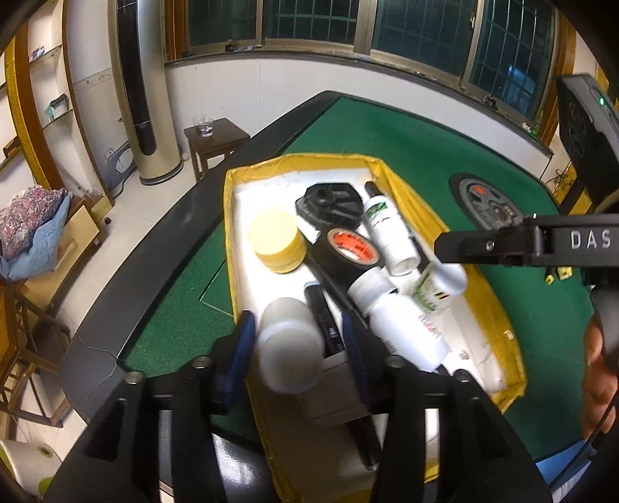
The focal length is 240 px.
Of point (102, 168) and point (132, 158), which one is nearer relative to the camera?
point (102, 168)

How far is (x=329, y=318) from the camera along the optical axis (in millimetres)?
153

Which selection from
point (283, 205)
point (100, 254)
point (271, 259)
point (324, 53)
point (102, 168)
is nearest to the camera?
point (271, 259)

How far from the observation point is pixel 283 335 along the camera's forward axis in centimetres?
9.3

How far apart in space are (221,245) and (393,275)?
0.15 metres

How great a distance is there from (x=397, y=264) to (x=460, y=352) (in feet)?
0.31

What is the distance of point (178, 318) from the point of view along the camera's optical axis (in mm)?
163

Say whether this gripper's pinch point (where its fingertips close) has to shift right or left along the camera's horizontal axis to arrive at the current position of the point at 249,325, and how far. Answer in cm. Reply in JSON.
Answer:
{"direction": "left", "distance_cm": 2.2}

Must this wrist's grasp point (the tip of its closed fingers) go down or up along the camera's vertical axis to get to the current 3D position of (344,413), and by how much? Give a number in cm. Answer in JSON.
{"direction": "down", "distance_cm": 4.4}

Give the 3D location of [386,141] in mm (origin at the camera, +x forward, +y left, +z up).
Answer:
(396, -168, 216)

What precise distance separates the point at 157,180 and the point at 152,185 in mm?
54

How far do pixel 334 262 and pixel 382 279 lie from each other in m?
0.04

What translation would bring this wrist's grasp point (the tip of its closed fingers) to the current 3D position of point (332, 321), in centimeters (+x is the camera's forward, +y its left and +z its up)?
(2.1, -2.3, -0.9)

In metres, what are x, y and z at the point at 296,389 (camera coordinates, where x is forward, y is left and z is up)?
(0.086, 0.001, -0.055)

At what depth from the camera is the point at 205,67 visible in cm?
110.7

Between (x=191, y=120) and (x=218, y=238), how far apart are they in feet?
5.70

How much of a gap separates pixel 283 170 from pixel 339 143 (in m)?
0.18

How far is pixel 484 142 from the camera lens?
38.01 inches

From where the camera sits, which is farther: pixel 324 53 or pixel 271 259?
pixel 324 53

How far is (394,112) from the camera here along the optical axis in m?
0.55

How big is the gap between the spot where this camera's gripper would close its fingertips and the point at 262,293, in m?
0.05

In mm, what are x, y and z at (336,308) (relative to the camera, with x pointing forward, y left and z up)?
(163, -27, -38)

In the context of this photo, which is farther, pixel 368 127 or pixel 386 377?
pixel 368 127

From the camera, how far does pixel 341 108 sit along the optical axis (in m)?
0.51

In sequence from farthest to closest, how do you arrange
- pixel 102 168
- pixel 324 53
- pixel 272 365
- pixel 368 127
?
pixel 102 168
pixel 324 53
pixel 368 127
pixel 272 365

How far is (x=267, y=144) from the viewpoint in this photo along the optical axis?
1.093ft

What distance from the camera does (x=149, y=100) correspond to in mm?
1025
